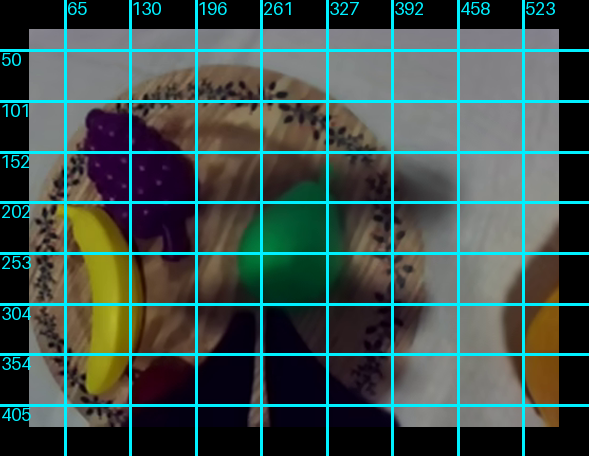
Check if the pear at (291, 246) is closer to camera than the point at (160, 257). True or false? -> true
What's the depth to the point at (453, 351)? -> 26.5 cm
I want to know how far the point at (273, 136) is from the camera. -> 28.5 cm
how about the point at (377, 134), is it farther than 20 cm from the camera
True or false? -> true
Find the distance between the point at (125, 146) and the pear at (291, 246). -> 13.0 cm
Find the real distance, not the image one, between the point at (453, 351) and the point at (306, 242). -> 13.8 cm
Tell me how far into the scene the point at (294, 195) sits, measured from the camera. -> 24.0 cm
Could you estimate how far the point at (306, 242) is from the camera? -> 22.5 cm
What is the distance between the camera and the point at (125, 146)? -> 25.2 cm
